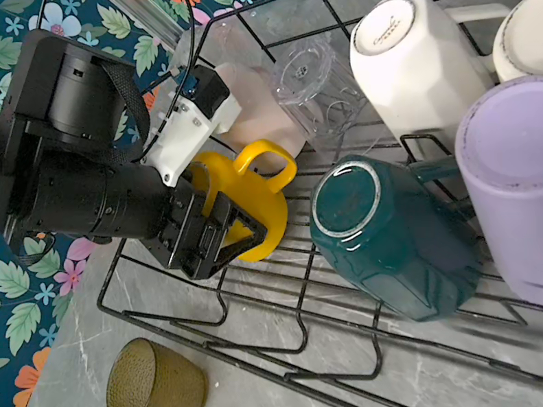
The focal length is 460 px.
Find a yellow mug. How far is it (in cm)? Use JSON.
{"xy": [250, 190], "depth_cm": 43.1}
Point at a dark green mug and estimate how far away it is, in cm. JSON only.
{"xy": [393, 238], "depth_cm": 26.4}
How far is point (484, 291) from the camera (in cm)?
33.5
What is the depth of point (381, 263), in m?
0.270
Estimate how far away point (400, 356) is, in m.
0.358
